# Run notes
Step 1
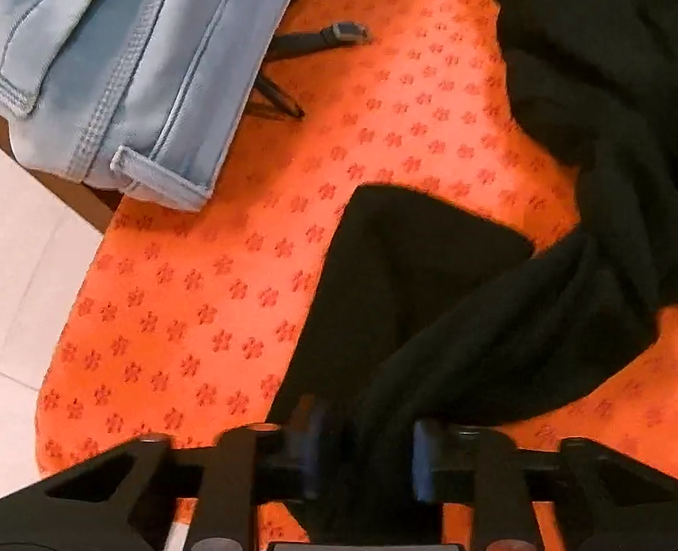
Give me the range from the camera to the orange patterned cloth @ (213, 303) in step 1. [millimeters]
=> 265
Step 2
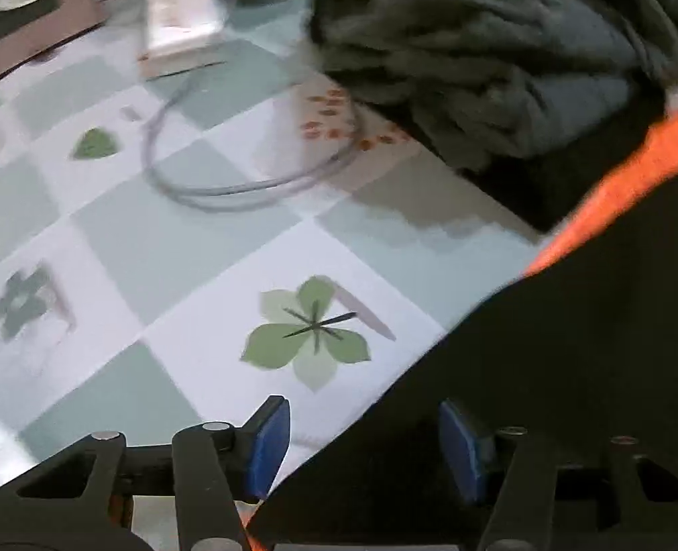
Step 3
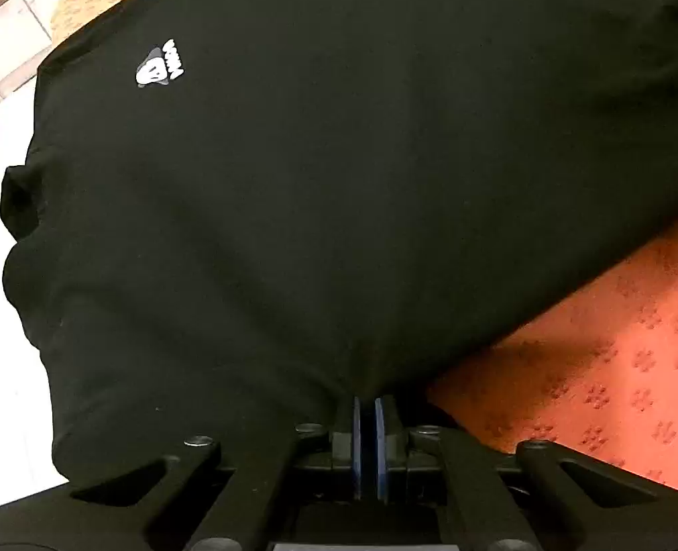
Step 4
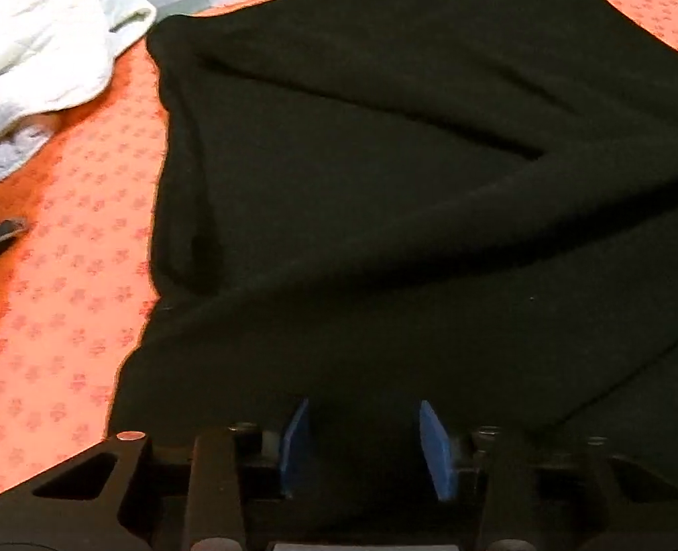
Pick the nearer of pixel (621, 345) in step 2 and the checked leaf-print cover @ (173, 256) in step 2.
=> pixel (621, 345) in step 2
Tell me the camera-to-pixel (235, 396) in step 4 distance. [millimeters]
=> 187
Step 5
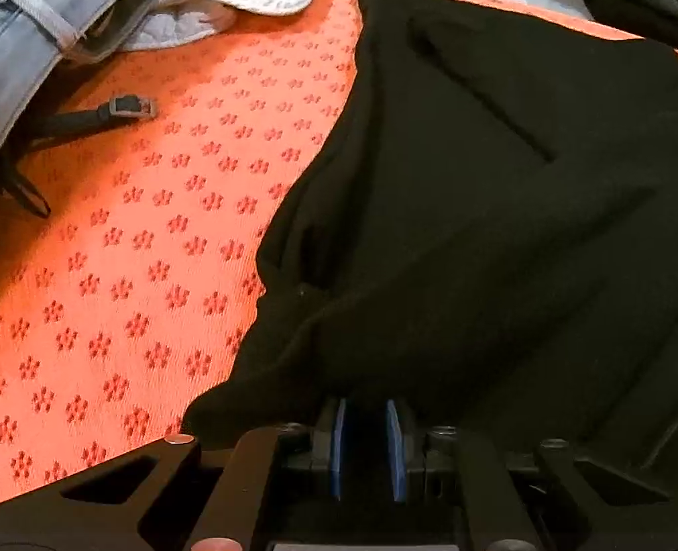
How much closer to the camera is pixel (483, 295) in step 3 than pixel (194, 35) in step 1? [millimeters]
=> 37
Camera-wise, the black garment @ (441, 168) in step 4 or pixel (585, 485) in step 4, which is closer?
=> pixel (585, 485) in step 4
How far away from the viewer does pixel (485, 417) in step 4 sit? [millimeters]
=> 170
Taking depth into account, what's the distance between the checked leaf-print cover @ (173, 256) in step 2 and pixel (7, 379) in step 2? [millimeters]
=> 102
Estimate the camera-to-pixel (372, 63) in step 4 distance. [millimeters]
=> 338
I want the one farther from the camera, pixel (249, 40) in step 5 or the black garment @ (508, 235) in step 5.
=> pixel (249, 40) in step 5
